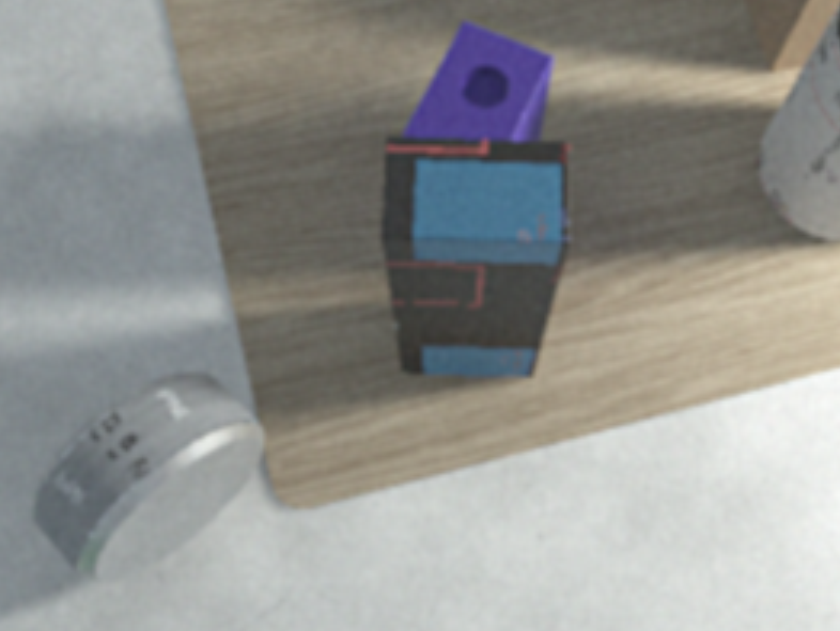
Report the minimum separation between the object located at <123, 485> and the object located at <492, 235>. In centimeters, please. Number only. 6.3
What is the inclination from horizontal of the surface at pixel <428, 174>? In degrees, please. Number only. 0
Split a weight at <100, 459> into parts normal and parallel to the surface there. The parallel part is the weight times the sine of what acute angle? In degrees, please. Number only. 8
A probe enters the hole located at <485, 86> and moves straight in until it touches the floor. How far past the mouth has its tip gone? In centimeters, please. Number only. 0.8
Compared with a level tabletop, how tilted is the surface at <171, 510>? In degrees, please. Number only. 90
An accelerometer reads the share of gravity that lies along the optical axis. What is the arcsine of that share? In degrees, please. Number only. 69
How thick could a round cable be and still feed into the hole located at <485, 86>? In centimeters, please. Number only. 2.0
